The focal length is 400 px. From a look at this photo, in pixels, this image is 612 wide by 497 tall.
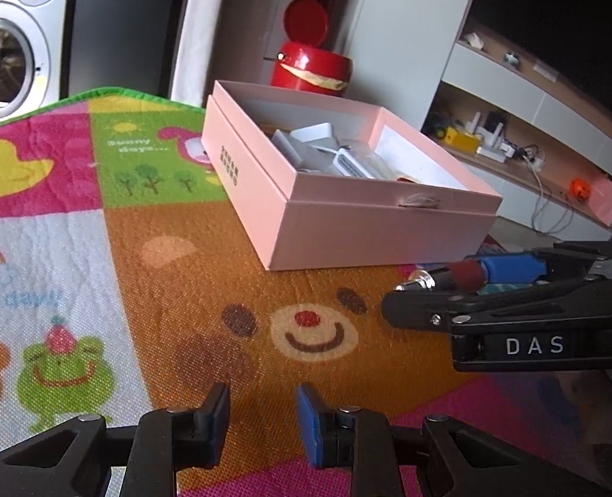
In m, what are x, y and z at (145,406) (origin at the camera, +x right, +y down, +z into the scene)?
(-0.068, 0.067, 0.153)

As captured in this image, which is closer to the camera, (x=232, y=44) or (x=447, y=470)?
(x=447, y=470)

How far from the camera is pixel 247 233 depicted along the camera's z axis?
0.921ft

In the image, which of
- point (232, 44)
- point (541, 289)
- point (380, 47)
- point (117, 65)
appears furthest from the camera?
point (380, 47)

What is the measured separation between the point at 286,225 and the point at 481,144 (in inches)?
84.05

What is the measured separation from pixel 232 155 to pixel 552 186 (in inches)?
98.04

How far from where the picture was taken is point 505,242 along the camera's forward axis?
1905 millimetres

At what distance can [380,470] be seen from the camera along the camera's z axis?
7.1 centimetres

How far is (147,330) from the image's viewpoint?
0.616ft

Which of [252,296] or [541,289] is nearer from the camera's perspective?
[541,289]

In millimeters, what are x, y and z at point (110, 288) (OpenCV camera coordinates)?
(-107, 21, 202)

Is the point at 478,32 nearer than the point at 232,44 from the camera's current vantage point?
No

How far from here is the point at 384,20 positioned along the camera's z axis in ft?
4.814

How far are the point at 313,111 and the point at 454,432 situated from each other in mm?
374

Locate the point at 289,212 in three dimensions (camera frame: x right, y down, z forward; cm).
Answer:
(-0.9, -2.0, 22.9)

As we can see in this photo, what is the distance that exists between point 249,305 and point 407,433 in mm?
144

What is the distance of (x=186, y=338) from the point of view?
0.627 ft

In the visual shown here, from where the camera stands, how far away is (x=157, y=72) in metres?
1.115

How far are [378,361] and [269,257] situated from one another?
3.57 inches

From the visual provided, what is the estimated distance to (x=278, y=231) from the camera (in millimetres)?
235

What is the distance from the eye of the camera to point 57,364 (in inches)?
6.04

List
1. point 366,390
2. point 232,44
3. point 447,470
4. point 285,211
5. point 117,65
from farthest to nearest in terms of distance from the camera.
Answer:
point 232,44
point 117,65
point 285,211
point 366,390
point 447,470

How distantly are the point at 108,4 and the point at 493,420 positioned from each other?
4.339 ft
